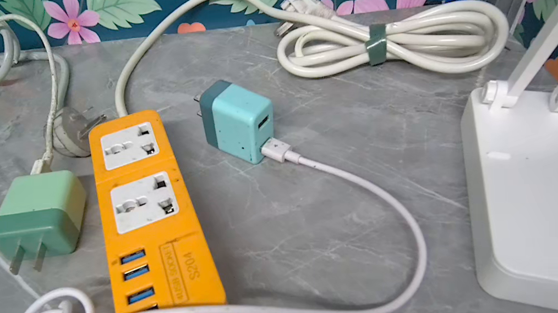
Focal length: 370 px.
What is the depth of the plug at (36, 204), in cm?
22.3
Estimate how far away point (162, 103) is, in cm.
32.7
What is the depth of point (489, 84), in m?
0.242
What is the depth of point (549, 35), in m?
0.191
